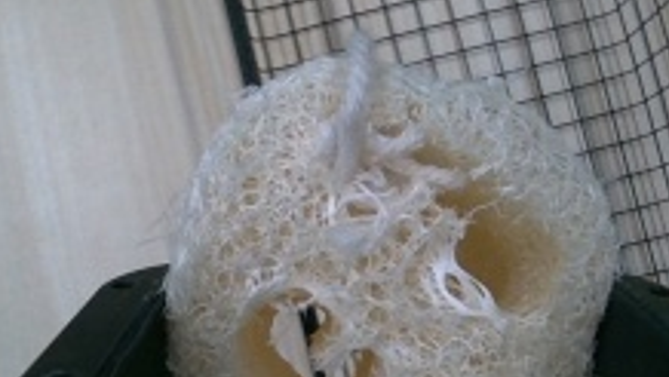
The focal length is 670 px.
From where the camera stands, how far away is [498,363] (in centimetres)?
8.1

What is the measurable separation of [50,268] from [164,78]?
0.296ft

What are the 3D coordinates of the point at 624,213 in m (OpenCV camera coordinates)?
(0.115, 0.010, 0.267)

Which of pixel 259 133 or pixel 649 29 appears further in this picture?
pixel 649 29

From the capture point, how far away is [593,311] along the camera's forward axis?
0.086m

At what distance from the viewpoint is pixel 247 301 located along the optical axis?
79mm

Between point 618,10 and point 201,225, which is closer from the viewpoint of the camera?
point 201,225

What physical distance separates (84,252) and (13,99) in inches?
2.79

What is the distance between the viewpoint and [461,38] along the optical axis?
28.0cm

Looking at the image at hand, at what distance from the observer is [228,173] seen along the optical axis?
0.080 m

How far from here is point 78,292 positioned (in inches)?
10.37

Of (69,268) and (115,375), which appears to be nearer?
(115,375)

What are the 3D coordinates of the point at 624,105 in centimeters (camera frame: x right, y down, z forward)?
(11.6, -3.2, 27.5)

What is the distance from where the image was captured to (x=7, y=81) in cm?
27.8

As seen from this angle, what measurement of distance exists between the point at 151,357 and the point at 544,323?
49 millimetres

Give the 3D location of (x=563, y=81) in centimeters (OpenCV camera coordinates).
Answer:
(9.2, -4.2, 27.7)

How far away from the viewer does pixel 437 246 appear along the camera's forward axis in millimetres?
80

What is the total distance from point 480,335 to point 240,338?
0.096ft

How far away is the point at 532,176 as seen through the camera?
8.2cm

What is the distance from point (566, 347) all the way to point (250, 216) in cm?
4.3

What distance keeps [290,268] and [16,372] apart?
22.7 cm
